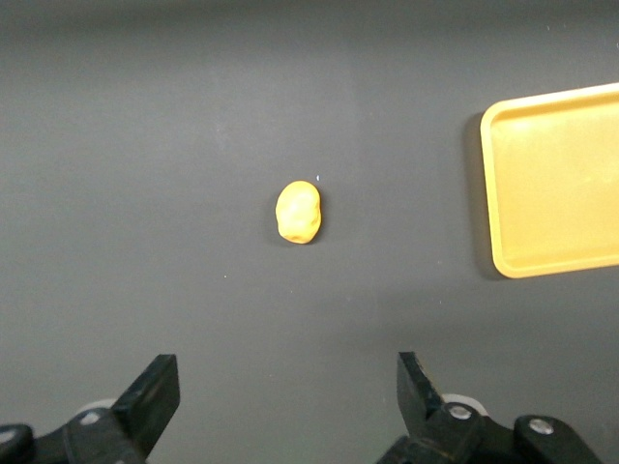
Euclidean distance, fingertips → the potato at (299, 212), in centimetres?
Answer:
39.1 centimetres away.
